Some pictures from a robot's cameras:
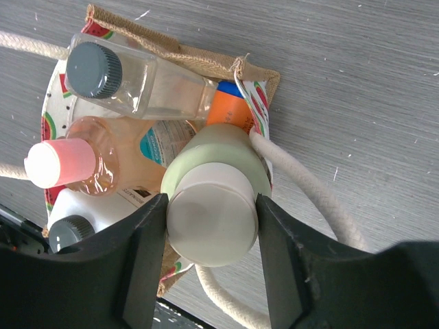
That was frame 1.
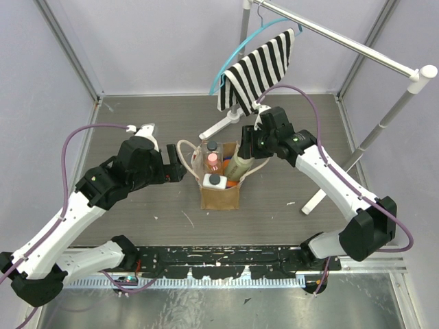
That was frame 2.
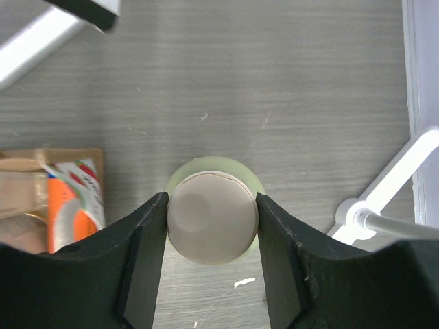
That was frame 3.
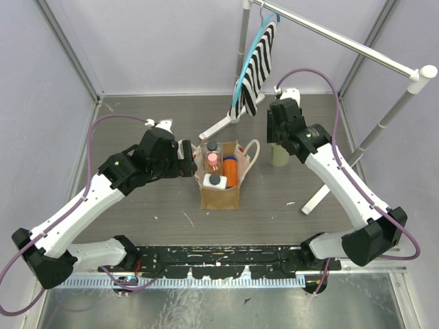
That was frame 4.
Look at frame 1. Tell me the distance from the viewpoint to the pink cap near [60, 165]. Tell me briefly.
I'd say 0.162 metres.
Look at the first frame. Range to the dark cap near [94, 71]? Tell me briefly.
Roughly 0.169 metres from the viewpoint.
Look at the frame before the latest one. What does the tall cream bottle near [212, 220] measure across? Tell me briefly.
Roughly 0.043 metres.
